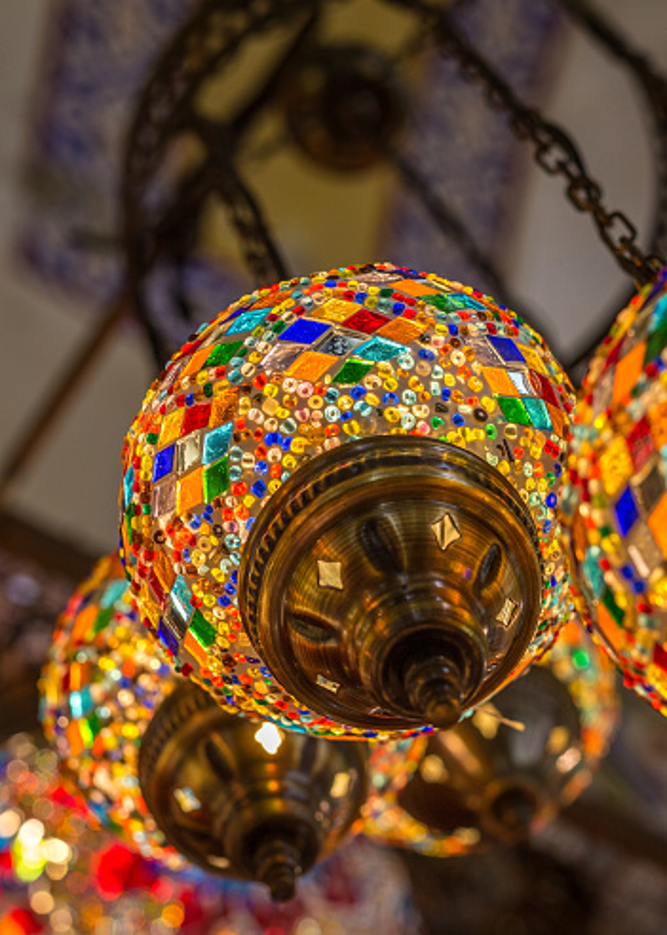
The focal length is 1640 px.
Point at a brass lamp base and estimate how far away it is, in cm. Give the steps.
Position in the image: (392, 584)
Edge pixels: (255, 641), (533, 523)
Span in the image = √((533 − 255)² + (641 − 523)²) = 302 px
Real span ≈ 10.0 cm
Depth = focal length × real span / span in the image = 1640 × 10.0 / 302 = 54.3 cm
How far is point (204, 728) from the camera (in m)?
0.69
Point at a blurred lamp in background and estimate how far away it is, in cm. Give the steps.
Position in the image: (498, 759)
Edge pixels: (379, 840), (614, 681)
Span in the image = √((614 − 379)² + (840 − 681)²) = 284 px
Real span ≈ 14.4 cm
Depth = focal length × real span / span in the image = 1640 × 14.4 / 284 = 83.2 cm
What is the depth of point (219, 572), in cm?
55.8
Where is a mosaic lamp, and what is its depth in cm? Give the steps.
Position in the image: (350, 500)
Edge pixels: (266, 717), (441, 280)
Span in the image = √((441 − 266)² + (717 − 280)²) = 471 px
Real span ≈ 15.9 cm
Depth = focal length × real span / span in the image = 1640 × 15.9 / 471 = 55.4 cm
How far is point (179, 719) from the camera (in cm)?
69.1
